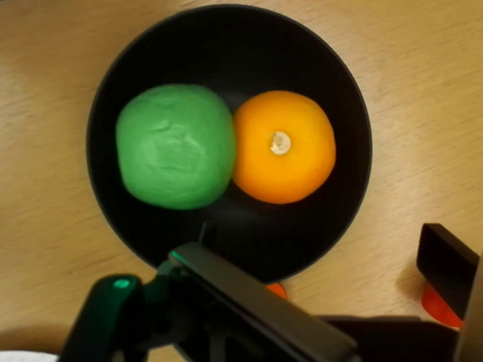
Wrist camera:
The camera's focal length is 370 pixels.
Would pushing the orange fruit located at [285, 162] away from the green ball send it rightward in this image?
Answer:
yes
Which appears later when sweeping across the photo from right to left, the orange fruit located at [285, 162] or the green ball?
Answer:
the green ball
